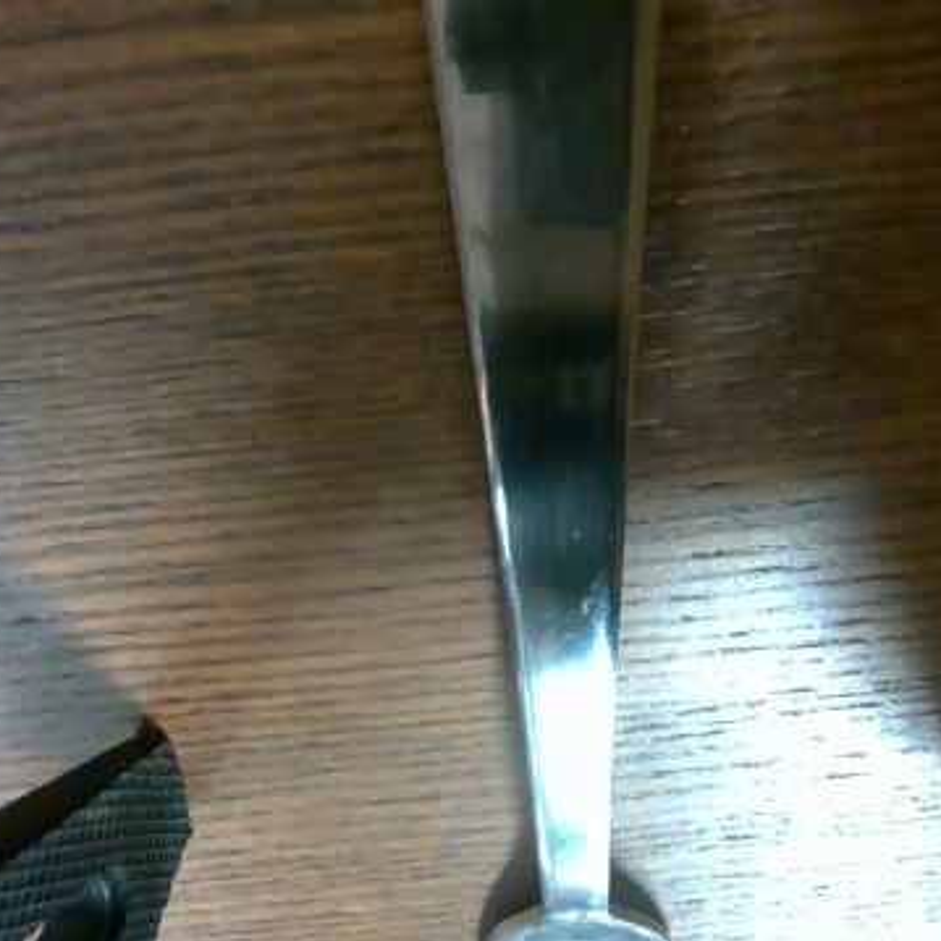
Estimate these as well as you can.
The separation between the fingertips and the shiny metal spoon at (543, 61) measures 0.073 meters.
